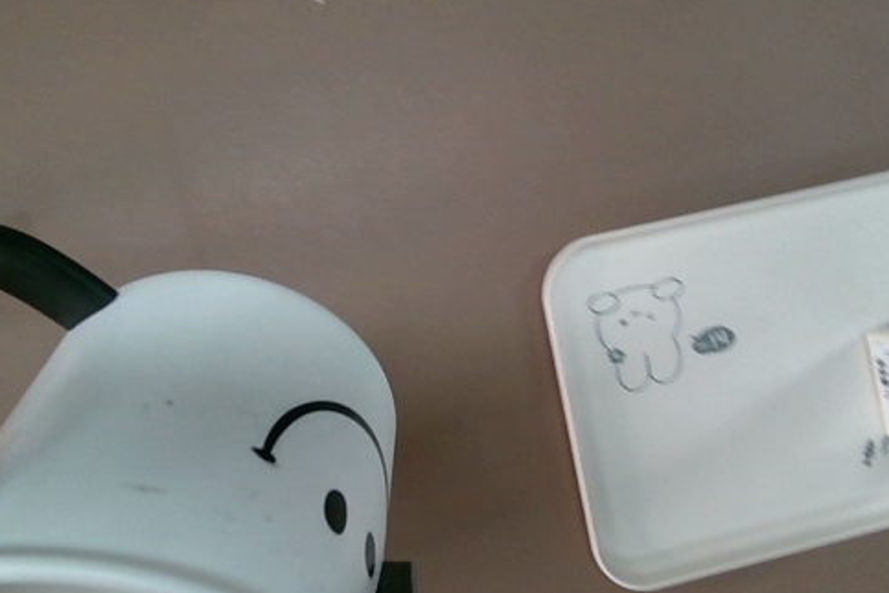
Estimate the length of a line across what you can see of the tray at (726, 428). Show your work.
Real size ≈ 22.1 cm
Edges: (760, 201), (833, 539)
Apparent size = √((833 - 760)² + (539 - 201)²) = 346 px
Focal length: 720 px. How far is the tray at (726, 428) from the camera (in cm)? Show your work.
Depth = focal length · real size / apparent size = 720 · 22.1 / 346 = 46.0 cm
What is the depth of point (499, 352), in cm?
42.7
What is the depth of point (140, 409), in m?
0.124
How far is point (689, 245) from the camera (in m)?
0.430
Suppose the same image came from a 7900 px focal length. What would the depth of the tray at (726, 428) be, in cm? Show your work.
Depth = focal length · real size / apparent size = 7900 · 22.1 / 346 = 504.6 cm
